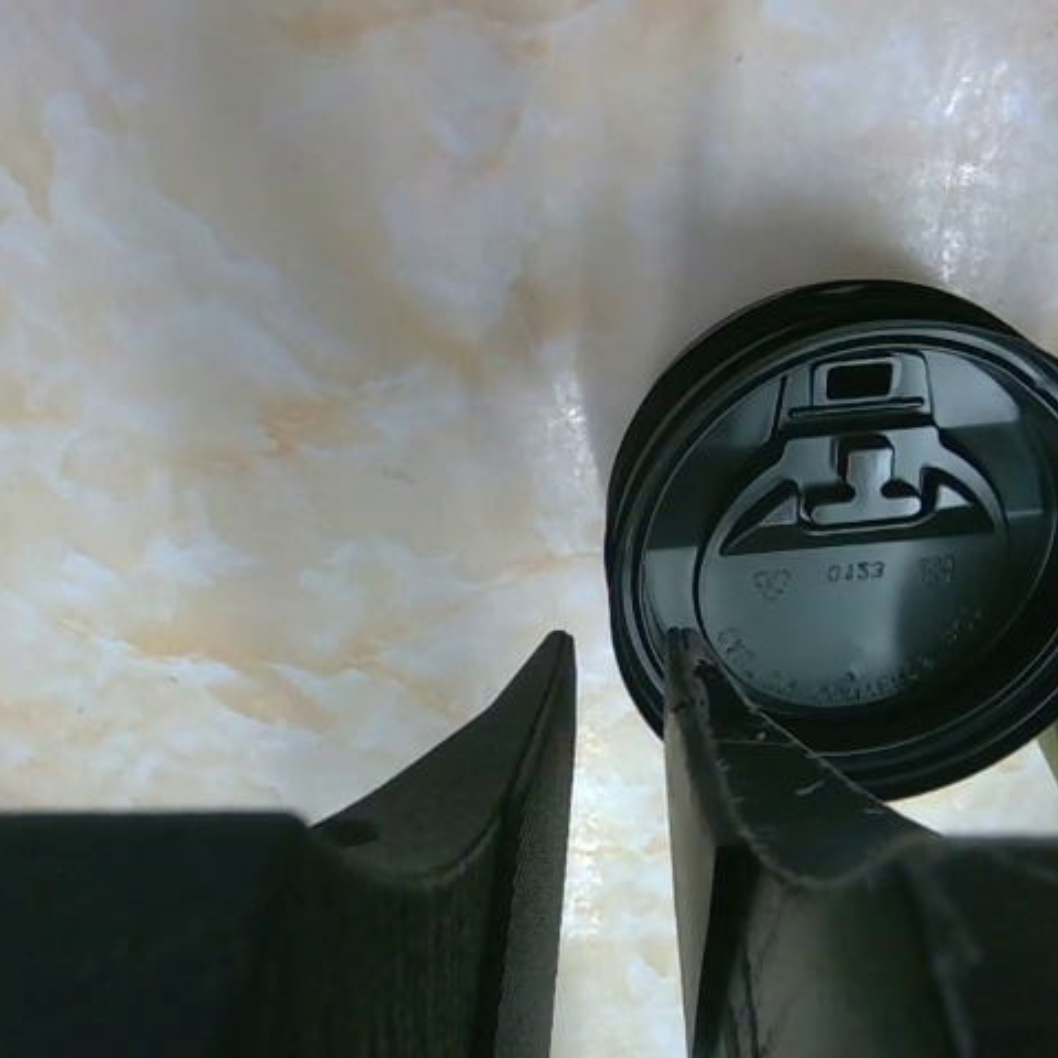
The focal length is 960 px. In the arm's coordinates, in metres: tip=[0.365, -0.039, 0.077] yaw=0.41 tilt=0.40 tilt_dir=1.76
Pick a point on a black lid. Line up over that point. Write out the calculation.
Black lid: pixel (880, 512)
Spot straight below the gripper: (607, 577)
Offset right in the picture ≈ 0.048 m
Offset up in the picture ≈ 0.011 m
Picture right, in the arm's axes = (cos(yaw), sin(yaw)) = (cos(0.41), sin(0.41)) = (0.917, 0.399)
Picture up, in the arm's axes = (-sin(yaw), cos(yaw)) = (-0.399, 0.917)
Move = offset right × picture right + offset up × picture up = 0.048 × (0.917, 0.399) + 0.011 × (-0.399, 0.917) = (0.040, 0.029) m
Target = tip + move = (0.365, -0.039) + (0.040, 0.029) = (0.405, -0.010) m
Distance to move = √(0.040² + 0.029²) = 0.049 m
Lined up before the move (within 0.02 m)? 0.049 ≥ 0.02, so no
